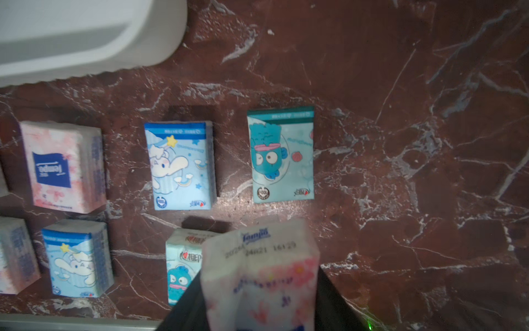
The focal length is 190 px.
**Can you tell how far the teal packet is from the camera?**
14.6 centimetres

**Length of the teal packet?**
7.0 centimetres

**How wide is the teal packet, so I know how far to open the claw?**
5.0 centimetres

